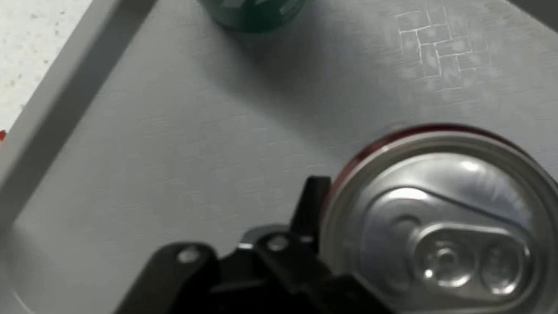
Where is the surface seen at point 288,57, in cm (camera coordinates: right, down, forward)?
(0.5, -5.0, 27.6)

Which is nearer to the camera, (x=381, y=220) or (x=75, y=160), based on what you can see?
(x=381, y=220)

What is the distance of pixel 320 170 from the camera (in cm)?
27.7

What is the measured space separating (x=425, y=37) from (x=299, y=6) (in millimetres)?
66

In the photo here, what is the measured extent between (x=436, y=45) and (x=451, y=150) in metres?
0.156

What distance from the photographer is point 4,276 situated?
0.290 metres

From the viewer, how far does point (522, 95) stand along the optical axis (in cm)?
26.8

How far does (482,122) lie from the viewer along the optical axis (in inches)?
10.64

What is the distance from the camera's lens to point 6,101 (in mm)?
290

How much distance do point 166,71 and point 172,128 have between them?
1.13 inches

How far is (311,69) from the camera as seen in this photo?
275 mm

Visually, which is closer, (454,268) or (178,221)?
(454,268)

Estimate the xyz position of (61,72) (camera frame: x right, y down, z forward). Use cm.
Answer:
(-10.1, -4.0, 26.5)

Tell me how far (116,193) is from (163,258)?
176 mm

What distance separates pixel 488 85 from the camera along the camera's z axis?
0.884ft

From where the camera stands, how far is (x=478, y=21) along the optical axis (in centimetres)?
26.9

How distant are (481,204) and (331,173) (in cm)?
15.3

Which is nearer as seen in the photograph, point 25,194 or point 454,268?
point 454,268

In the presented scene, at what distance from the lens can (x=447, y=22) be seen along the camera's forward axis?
270 mm

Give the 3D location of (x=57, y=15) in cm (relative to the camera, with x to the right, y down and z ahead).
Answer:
(-11.1, -7.2, 28.6)

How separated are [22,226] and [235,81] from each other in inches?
5.11
